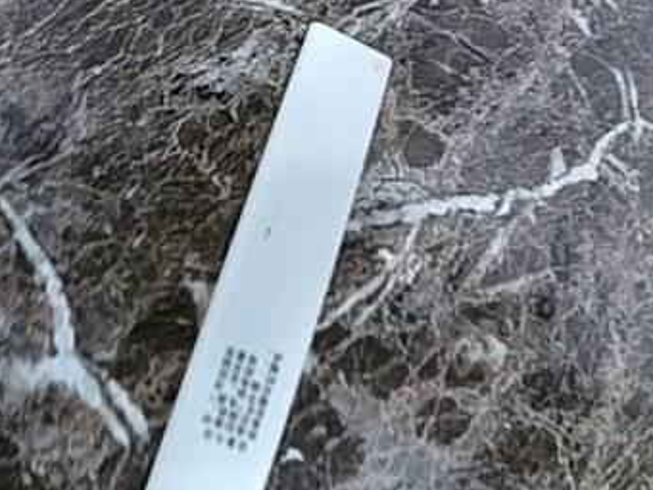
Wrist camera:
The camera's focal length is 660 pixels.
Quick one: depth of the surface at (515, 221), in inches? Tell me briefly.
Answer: Measured from the camera, the surface at (515, 221) is 8.5 in away.
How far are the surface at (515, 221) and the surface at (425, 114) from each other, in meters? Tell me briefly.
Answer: The surface at (425, 114) lies at a distance from the surface at (515, 221) of about 0.046 m.
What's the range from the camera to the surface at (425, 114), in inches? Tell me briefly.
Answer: From the viewpoint of this photo, the surface at (425, 114) is 8.3 in away.
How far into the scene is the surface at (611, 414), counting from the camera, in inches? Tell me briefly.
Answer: Relative to the camera, the surface at (611, 414) sits at a depth of 8.6 in.
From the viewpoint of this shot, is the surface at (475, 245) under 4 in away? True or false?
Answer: False
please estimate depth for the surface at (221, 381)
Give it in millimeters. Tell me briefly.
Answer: From the viewpoint of this photo, the surface at (221, 381) is 165 mm away.
